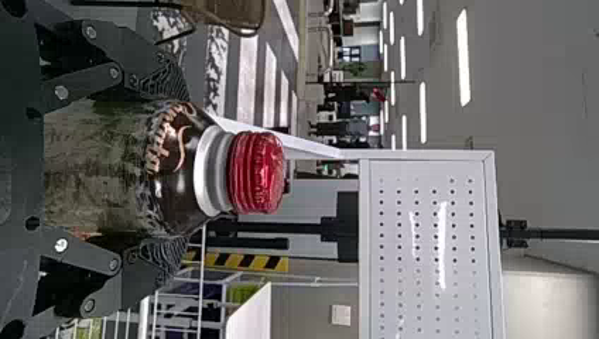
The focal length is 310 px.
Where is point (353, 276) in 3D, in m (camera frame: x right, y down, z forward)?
(0.362, 0.722, 2.043)

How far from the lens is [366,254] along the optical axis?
0.44 m

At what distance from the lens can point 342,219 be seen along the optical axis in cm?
137.1

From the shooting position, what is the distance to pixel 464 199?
43.2cm

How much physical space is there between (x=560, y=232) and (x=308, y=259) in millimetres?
1387

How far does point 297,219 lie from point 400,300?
1.74 meters

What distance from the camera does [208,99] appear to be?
2.65 metres

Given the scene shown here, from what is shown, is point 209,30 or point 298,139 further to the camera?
point 209,30

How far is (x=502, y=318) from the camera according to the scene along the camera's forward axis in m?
0.41

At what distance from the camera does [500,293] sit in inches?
16.29

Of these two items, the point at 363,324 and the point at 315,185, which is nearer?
the point at 363,324

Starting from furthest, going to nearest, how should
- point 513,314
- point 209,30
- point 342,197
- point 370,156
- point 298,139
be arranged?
point 209,30 → point 513,314 → point 342,197 → point 370,156 → point 298,139

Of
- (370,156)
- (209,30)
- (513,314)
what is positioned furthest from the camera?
(209,30)

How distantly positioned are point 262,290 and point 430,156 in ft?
4.19

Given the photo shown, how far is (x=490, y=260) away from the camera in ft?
1.37

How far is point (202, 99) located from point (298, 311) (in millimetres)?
1809

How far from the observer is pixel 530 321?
5.992ft

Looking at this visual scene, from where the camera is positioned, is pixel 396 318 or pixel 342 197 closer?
pixel 396 318

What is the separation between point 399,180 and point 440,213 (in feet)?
0.24

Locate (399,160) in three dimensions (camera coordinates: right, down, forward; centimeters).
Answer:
(14.7, -1.2, 45.2)

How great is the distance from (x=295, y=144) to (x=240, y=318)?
1.08m

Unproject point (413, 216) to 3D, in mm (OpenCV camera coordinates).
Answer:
(163, 70, 439)

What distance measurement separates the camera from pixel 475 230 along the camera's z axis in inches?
16.72
